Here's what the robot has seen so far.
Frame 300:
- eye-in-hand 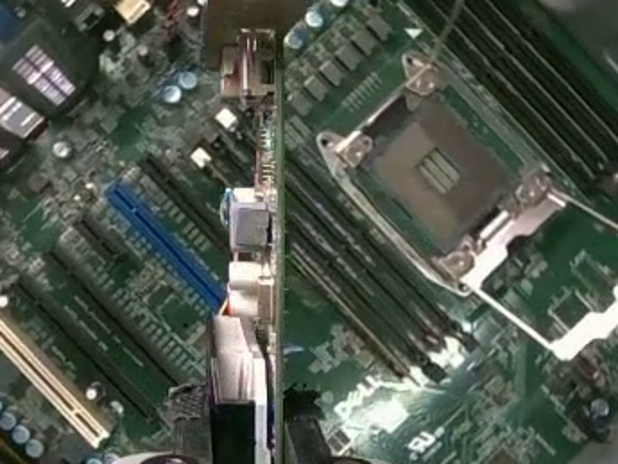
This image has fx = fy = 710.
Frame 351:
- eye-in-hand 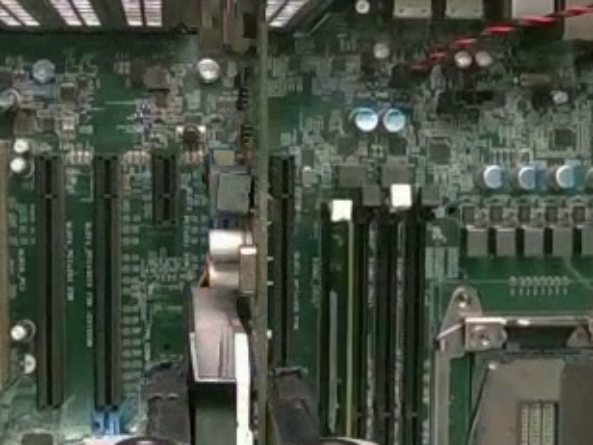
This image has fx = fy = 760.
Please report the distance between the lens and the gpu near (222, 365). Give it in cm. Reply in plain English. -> Around 14.1 cm.
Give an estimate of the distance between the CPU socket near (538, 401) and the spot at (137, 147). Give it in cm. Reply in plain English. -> approx 17.3 cm
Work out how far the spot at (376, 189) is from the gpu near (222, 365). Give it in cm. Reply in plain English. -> That's roughly 13.2 cm.
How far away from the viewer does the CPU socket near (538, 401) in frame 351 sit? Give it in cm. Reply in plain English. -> Roughly 29.7 cm from the viewpoint.
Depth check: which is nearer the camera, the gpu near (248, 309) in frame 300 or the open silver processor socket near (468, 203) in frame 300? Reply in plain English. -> The gpu is closer to the camera.
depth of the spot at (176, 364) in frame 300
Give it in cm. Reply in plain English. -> 32.6 cm or so.
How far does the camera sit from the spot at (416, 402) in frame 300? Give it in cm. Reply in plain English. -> It's about 34.5 cm away.
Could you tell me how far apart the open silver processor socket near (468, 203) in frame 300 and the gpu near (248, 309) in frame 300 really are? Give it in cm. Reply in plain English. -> Best guess: 21.1 cm.
